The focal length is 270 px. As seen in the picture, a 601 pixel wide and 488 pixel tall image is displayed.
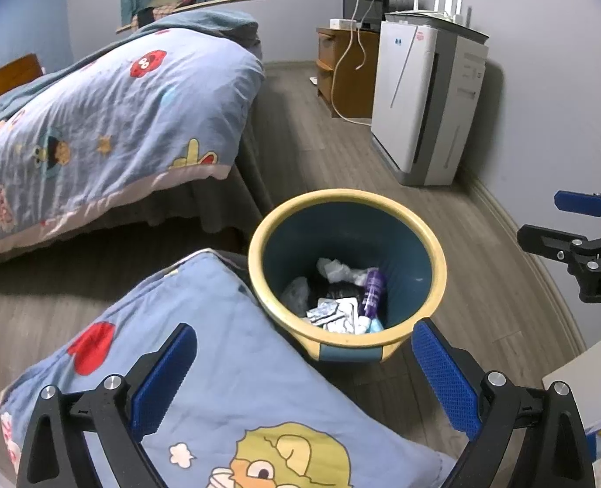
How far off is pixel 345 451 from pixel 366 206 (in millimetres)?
349

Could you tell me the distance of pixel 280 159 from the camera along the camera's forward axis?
39.98 inches

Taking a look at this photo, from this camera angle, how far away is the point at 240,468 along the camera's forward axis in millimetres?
192

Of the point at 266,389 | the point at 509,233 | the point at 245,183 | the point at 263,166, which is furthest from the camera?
the point at 263,166

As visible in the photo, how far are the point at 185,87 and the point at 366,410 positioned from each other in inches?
24.71

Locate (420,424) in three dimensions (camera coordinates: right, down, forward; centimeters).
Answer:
(22.9, 34.5, 39.3)

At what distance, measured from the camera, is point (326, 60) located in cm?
126.1

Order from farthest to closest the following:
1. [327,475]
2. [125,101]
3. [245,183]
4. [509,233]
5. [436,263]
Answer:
[509,233] → [245,183] → [125,101] → [436,263] → [327,475]

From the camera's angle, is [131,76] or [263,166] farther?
[263,166]

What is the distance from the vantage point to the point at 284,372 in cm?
26.3

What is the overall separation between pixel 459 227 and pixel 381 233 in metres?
0.484

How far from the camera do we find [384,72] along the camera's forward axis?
0.838 meters

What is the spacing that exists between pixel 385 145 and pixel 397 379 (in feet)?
2.813

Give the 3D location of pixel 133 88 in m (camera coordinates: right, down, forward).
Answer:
(-0.300, -0.279, 0.353)

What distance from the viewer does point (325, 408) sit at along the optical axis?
0.235 m

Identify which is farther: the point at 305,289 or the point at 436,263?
the point at 305,289

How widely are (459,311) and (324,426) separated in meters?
0.494

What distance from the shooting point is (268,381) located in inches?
10.09

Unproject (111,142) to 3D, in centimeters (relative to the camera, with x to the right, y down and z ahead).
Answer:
(-35.4, -19.1, 38.5)

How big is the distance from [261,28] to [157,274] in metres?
2.881

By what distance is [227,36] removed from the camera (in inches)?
18.95

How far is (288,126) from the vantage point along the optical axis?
4.088 ft

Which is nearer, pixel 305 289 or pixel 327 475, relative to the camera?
pixel 327 475
